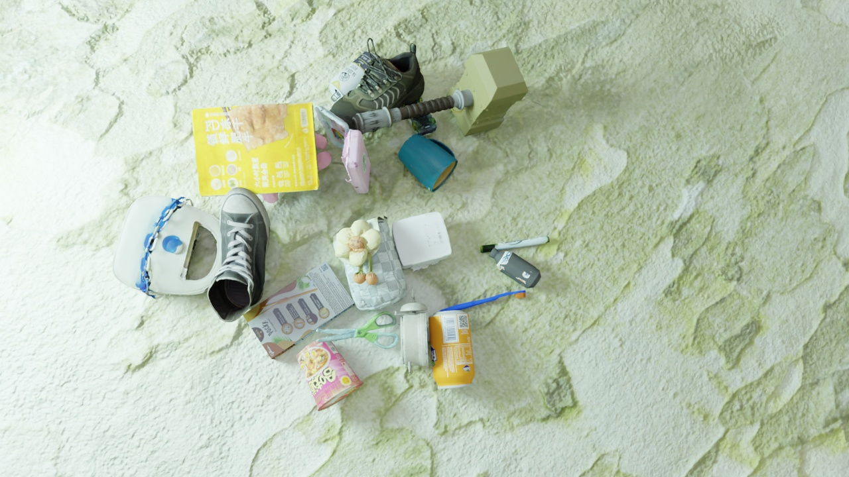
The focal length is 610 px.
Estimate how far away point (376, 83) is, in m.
1.16
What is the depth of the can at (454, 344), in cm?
116.5
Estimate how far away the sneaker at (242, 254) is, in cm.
110.1
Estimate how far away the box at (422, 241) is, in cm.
122.8
